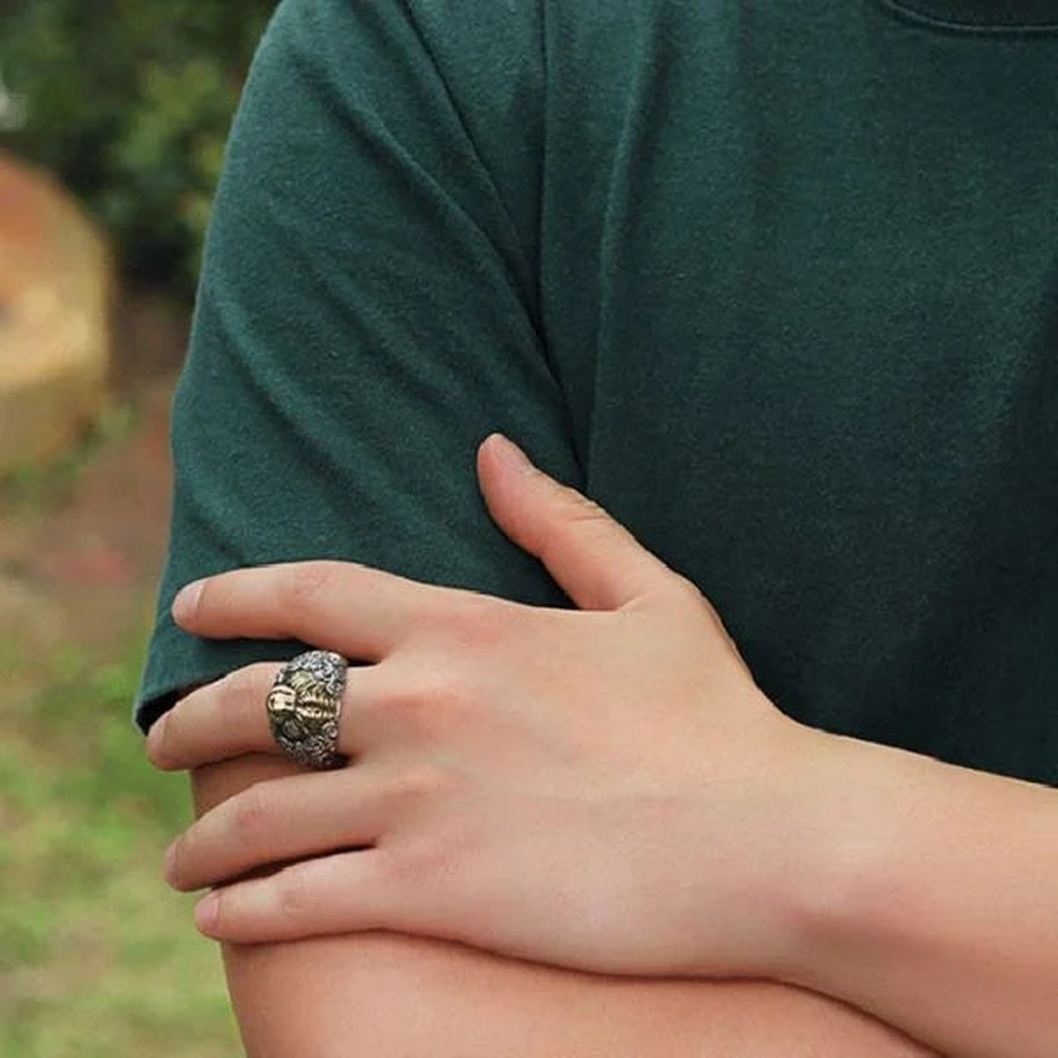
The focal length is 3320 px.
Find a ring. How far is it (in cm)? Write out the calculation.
Position in the image: (309, 707)
Edge pixels: (309, 766), (311, 651)
Apparent size = √((311 − 309)² + (766 − 651)²) = 115 px
Physical size ≈ 2.3 cm
Depth = focal length × physical size / apparent size = 3320 × 2.3 / 115 = 66.4 cm
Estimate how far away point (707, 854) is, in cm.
64.8
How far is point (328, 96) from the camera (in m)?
0.689
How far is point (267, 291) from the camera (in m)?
0.685
